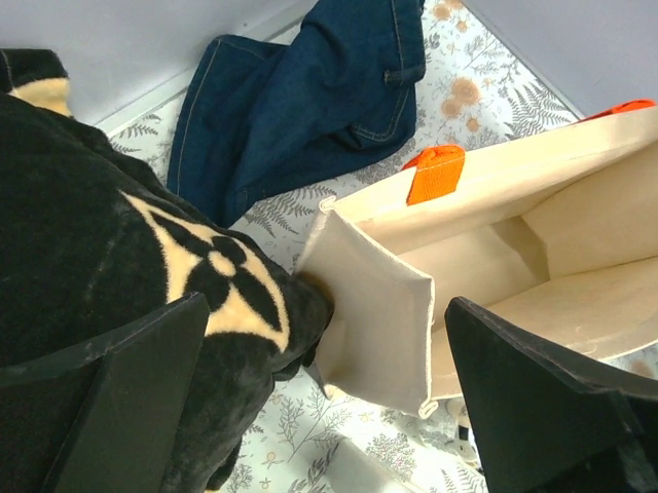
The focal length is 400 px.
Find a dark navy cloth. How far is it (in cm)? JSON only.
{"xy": [280, 118], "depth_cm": 42.0}
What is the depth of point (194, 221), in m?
0.34
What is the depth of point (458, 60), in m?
0.59
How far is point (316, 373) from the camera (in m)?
0.45
